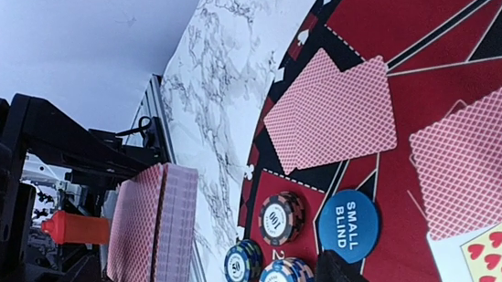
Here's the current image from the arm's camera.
Should the gripper head right in the camera's view if it wants to get sideways closer to the blue SMALL BLIND marker located at (348, 216)?
1. yes 2. no
Answer: 1.
If only the right half of the picture were kept, would the blue SMALL BLIND marker located at (348, 216) be cropped out?
1. no 2. yes
Answer: 1.
